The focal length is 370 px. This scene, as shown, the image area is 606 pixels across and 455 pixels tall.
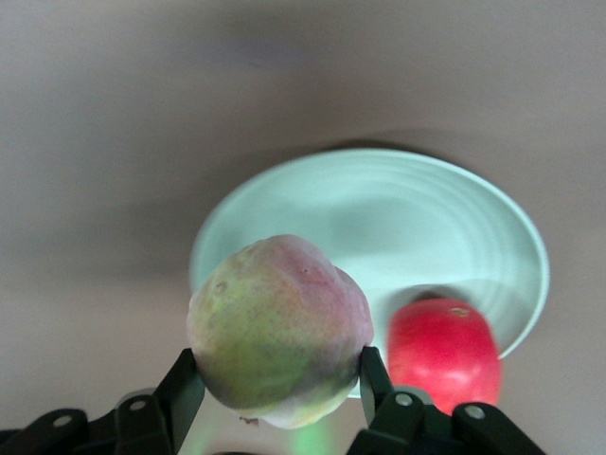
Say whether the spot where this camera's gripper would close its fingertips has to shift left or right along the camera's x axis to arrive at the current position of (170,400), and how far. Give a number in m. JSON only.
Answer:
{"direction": "left", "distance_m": 0.033}

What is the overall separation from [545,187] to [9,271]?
0.400m

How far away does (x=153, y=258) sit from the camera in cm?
27.5

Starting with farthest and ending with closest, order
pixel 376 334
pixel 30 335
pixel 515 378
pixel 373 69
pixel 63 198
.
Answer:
pixel 30 335, pixel 515 378, pixel 376 334, pixel 63 198, pixel 373 69

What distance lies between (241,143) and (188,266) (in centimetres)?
11.3

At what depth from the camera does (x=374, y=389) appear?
0.122m

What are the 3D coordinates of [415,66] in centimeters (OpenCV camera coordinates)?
(5.4, -8.0, 17.9)

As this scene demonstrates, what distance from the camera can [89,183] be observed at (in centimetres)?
24.1

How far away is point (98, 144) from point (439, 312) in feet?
0.778

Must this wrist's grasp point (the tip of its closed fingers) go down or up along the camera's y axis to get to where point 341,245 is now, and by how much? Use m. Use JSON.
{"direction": "up", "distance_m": 0.048}

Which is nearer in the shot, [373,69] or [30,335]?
[373,69]

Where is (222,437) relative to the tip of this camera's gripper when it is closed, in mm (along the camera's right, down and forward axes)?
(-90, 193, 278)

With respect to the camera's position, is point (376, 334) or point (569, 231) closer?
point (569, 231)

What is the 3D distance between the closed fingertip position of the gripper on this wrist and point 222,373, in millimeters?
36

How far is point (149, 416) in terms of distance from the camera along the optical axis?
0.345ft

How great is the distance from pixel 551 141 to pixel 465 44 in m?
0.072

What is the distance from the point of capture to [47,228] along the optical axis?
26.9cm

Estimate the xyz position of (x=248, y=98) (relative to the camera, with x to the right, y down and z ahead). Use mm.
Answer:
(-31, -70, 197)

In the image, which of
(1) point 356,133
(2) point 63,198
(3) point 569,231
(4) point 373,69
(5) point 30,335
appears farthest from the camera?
(5) point 30,335

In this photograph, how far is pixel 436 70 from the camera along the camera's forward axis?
179 mm

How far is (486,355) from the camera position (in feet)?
0.698

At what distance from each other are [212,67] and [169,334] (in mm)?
238

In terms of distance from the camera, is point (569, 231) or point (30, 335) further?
point (30, 335)

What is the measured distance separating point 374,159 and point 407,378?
0.136 metres

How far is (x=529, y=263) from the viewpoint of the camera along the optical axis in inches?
8.72

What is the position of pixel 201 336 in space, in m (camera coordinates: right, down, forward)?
(-0.040, 0.041, 0.140)

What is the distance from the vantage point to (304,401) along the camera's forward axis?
136 millimetres
